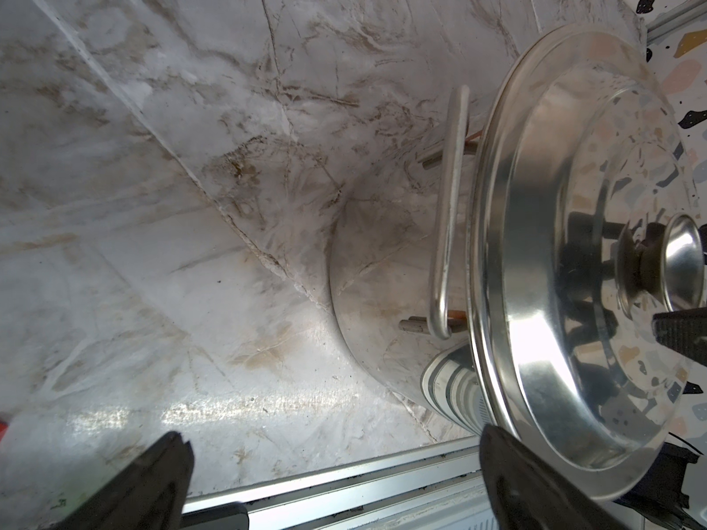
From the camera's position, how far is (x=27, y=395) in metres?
0.169

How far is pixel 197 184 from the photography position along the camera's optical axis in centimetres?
22.1

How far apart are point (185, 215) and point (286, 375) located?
0.147 metres

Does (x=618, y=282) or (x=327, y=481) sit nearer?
(x=618, y=282)

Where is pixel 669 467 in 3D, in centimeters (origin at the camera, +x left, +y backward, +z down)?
(-39.2, -38.6, 23.6)

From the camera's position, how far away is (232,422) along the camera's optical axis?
0.756ft

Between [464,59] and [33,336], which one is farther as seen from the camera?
[464,59]

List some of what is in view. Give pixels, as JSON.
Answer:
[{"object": "knob", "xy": [679, 262]}]

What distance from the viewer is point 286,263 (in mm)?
256

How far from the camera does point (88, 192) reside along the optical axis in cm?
18.7

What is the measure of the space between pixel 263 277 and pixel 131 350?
104 mm

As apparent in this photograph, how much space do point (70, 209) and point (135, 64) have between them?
10.4 centimetres

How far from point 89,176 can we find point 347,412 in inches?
10.68

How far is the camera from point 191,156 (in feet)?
0.721

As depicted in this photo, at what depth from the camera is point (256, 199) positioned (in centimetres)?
24.4

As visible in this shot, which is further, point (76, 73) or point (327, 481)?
point (327, 481)

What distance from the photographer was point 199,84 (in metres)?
0.223

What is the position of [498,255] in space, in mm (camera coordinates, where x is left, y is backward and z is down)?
(-62, -133, -4)
